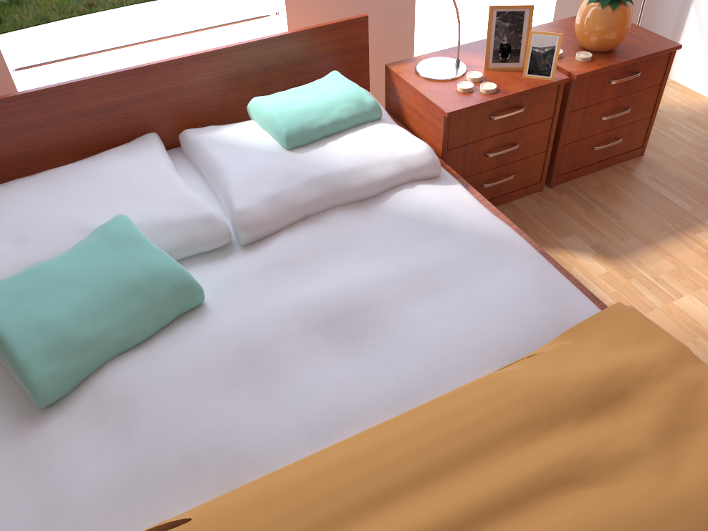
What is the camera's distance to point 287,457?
1.14m

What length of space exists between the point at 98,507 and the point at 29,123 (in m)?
1.15

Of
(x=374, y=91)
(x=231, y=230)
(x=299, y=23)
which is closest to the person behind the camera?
(x=231, y=230)

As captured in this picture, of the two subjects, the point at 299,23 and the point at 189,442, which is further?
the point at 299,23

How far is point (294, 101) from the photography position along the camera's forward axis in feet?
5.97

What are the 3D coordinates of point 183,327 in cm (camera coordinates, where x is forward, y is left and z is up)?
(138, 37, -14)

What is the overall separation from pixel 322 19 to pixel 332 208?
0.91 m

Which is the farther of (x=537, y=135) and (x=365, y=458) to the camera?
(x=537, y=135)

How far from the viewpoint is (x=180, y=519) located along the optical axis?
1039mm

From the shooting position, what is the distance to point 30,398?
127cm

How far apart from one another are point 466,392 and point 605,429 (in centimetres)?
25

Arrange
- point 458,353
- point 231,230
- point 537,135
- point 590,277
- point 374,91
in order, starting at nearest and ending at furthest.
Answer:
point 458,353 → point 231,230 → point 590,277 → point 537,135 → point 374,91

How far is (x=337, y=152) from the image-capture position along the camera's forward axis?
1.75 metres

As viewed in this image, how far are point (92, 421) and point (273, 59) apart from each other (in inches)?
48.8

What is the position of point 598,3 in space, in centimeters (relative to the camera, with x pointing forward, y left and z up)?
(198, -76, 81)

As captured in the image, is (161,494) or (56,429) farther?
(56,429)

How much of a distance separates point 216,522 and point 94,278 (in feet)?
1.96

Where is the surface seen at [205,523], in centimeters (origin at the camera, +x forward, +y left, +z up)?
(103, 24, -42)

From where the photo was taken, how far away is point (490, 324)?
1.37 meters

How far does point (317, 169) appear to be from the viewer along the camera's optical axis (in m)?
1.69

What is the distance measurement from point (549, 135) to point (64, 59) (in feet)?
5.21

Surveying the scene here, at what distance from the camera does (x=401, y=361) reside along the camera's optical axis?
1291 mm

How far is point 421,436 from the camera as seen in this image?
113cm
